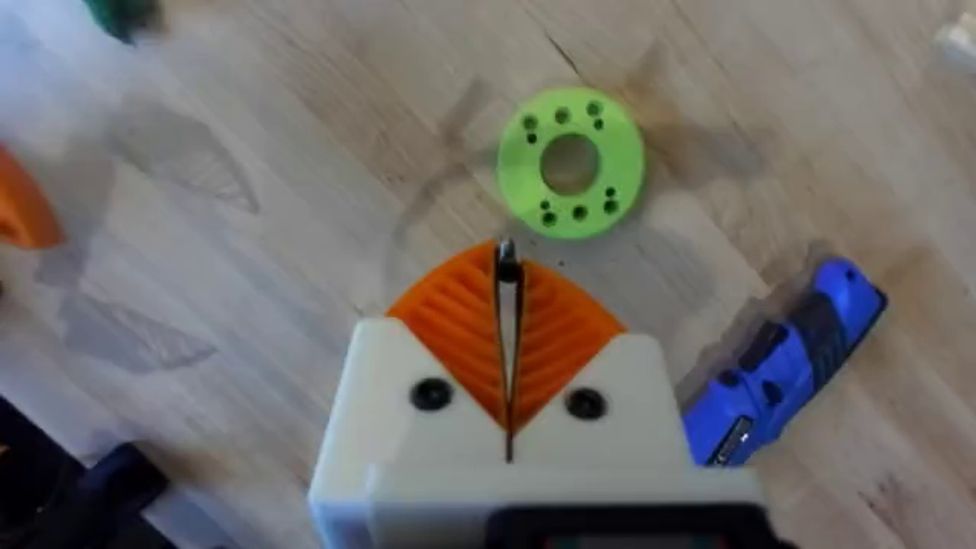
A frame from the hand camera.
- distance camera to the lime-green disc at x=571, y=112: 33 centimeters.
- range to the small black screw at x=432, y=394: 14 centimeters.
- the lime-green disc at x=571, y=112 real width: 9 centimeters.
